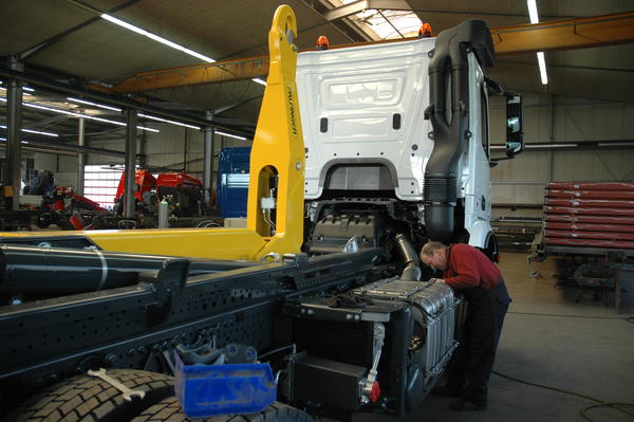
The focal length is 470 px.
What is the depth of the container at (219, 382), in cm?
129.7
